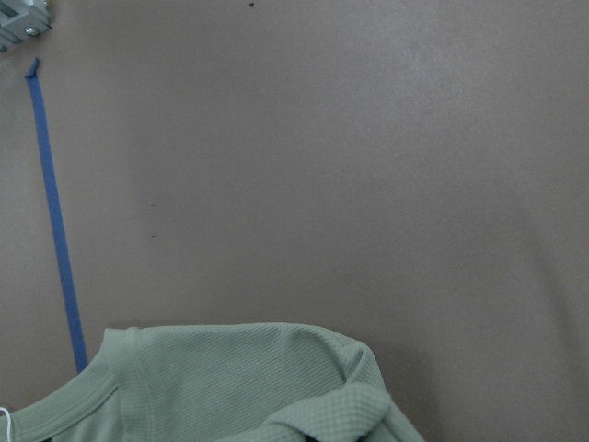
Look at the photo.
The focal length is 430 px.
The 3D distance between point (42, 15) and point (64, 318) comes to 233 mm.
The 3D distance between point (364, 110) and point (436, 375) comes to 165 mm.
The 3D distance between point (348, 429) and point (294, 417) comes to 21 mm.
